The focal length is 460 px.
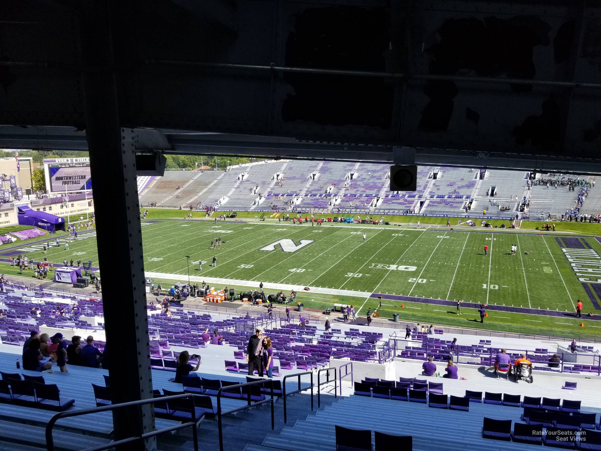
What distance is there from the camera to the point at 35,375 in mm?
9000

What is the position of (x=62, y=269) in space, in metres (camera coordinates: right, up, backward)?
(-16.78, -3.12, -32.62)

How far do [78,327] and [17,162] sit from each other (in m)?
67.4

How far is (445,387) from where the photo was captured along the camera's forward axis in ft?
40.4

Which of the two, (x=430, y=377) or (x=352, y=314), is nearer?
(x=430, y=377)

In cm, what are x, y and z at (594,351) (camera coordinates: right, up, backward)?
(1140, -487, -1795)

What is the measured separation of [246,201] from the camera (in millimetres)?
72250

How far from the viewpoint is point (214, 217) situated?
62344 mm

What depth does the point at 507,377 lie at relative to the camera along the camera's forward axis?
13.5m

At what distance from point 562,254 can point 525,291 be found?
11.8m

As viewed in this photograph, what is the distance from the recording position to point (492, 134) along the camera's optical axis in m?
5.38

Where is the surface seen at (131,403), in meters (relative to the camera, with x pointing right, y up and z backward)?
(-1.50, -1.58, -4.11)

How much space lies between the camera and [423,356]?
16375 millimetres

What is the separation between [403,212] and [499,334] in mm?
39769

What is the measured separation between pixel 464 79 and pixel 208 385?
6384 mm

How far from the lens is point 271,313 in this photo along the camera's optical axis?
975 inches

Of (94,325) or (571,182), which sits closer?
(94,325)

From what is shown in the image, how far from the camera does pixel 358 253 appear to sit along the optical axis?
39031mm

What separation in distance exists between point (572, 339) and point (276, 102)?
828 inches

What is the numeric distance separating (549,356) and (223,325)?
1323 cm

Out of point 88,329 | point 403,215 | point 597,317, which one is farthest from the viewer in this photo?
point 403,215

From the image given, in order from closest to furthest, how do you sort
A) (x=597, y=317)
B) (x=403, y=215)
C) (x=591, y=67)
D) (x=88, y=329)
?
(x=591, y=67), (x=88, y=329), (x=597, y=317), (x=403, y=215)

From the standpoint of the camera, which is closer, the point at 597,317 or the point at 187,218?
the point at 597,317
